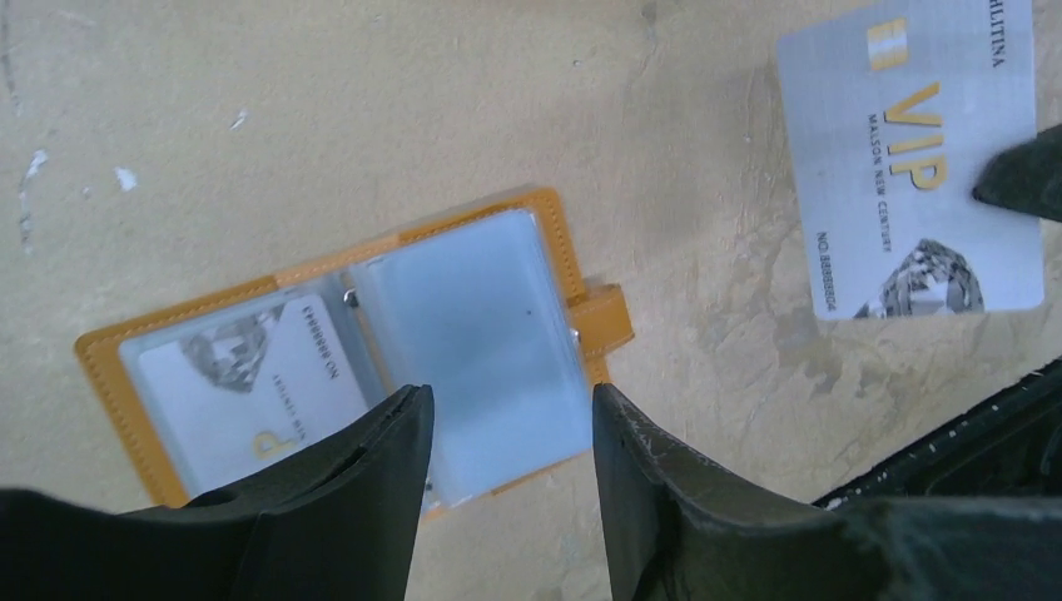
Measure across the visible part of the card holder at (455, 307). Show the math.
True size ≈ 17.2 cm
Edges: (136, 465), (623, 300)
Apparent size = √((623 − 136)² + (465 − 300)²) = 514 px
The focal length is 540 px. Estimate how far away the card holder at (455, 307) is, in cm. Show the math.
Distance = focal length × true size / apparent size = 540 × 17.2 / 514 = 18.1 cm
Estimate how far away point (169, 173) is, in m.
0.164
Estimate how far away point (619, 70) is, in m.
0.204
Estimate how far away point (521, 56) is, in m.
0.192
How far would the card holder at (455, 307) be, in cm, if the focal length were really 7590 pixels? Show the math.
Distance = focal length × true size / apparent size = 7590 × 17.2 / 514 = 254.0 cm
